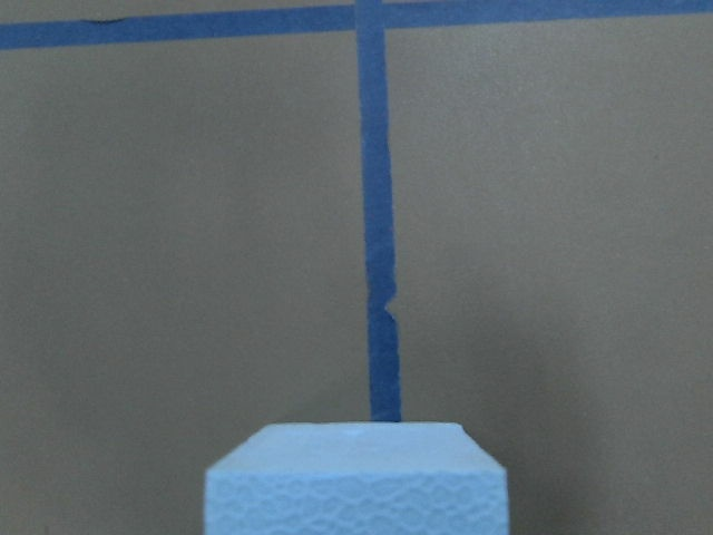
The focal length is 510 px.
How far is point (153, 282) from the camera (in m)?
0.175
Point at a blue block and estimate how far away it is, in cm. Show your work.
Position in the image: (301, 478)
Edges: (206, 478), (506, 478)
Size in pixels = 506 - 206 = 300 px
Real size ≈ 5.3 cm
Depth = focal length × real size / size in pixels = 510 × 5.3 / 300 = 9.0 cm
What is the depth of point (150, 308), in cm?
17.4
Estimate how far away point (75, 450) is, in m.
0.169
